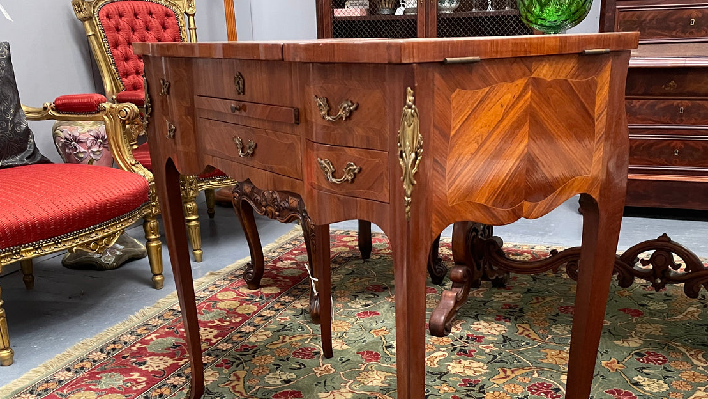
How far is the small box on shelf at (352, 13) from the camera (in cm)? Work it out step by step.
Opposite edges: (333, 13), (368, 11)
Physical size ≈ 24.0 cm
Apparent size = √((368 - 333)² + (13 - 11)²) = 35 px
Focal length ≈ 660 px
Depth = focal length · physical size / apparent size = 660 · 24.0 / 35 = 452.6 cm
